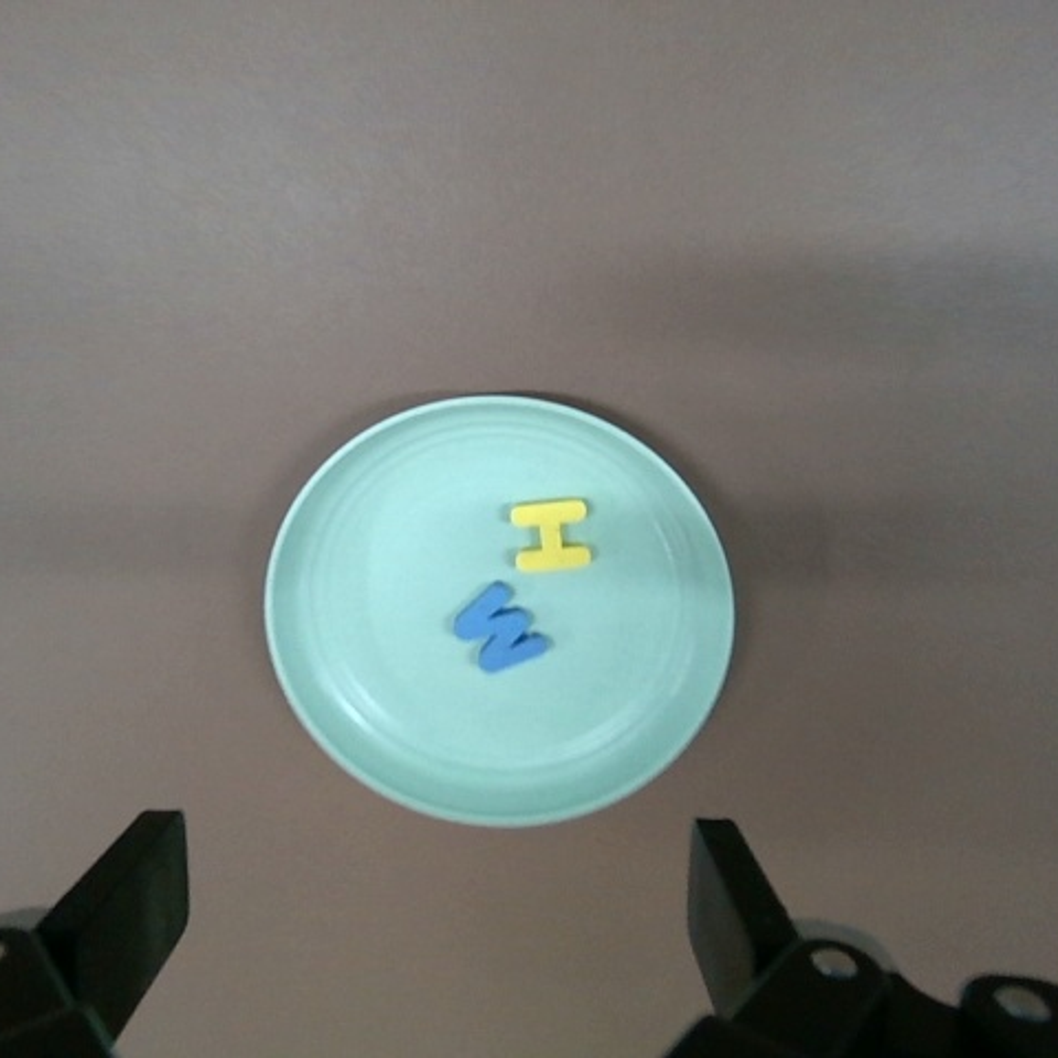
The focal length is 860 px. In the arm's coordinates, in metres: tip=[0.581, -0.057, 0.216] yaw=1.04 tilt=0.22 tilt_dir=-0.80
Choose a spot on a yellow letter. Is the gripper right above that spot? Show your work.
Yellow letter: at (552, 536)
Where the gripper would land: (498, 534)
Offset right in the image ~ 0.023 m
Offset up in the image ~ 0.000 m
Image right, in the arm's axes = (cos(yaw), sin(yaw)) = (cos(1.04), sin(1.04)) = (0.506, 0.862)
Image up, in the arm's axes = (-sin(yaw), cos(yaw)) = (-0.862, 0.506)
Move = offset right * image right + offset up * image up = 0.023 * (0.506, 0.862) + 0.000 * (-0.862, 0.506) = (0.012, 0.020) m
Target = tip + move = (0.581, -0.057) + (0.012, 0.020) = (0.593, -0.037) m
Length of the move = sqrt(0.012**2 + 0.020**2) = 0.023 m
Lined up (within 0.02 m)? 0.023 >= 0.02, so no
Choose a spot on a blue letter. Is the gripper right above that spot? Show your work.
Blue letter: at (503, 627)
Where the gripper would land: (498, 534)
Offset right in the image ~ 0.001 m
Offset up in the image ~ -0.043 m
Image right, in the arm's axes = (cos(yaw), sin(yaw)) = (cos(1.04), sin(1.04)) = (0.506, 0.862)
Image up, in the arm's axes = (-sin(yaw), cos(yaw)) = (-0.862, 0.506)
Move = offset right * image right + offset up * image up = 0.001 * (0.506, 0.862) + (-0.043) * (-0.862, 0.506) = (0.038, -0.021) m
Target = tip + move = (0.581, -0.057) + (0.038, -0.021) = (0.619, -0.078) m
Length of the move = sqrt(0.038**2 + (-0.021)**2) = 0.043 m
Lined up (within 0.02 m)? 0.043 >= 0.02, so no
